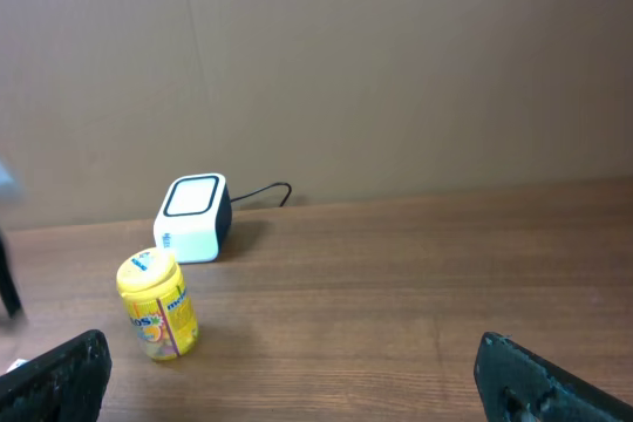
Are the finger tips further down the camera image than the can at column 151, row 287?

Yes.

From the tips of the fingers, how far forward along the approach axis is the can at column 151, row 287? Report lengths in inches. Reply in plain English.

I'd say 7.7 inches.

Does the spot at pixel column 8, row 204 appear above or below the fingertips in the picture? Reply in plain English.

In the picture, the spot at pixel column 8, row 204 is above the fingertips.

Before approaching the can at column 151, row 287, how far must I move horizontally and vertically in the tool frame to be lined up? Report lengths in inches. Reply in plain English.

Shift 4.8 inches left and 4.9 inches down.

